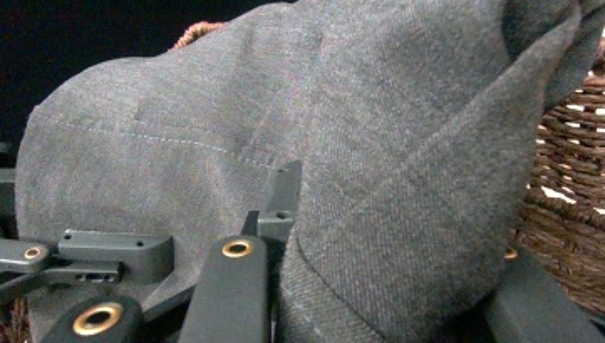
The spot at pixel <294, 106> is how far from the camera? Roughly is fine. 0.11 meters.
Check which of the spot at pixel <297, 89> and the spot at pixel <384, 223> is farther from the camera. The spot at pixel <297, 89>.
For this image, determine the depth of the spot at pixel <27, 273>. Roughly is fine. 0.13 meters.
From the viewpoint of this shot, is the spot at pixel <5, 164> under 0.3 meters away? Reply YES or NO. YES.
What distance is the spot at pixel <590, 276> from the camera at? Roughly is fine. 0.18 meters.
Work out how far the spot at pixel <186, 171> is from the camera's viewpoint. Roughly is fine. 0.13 meters.
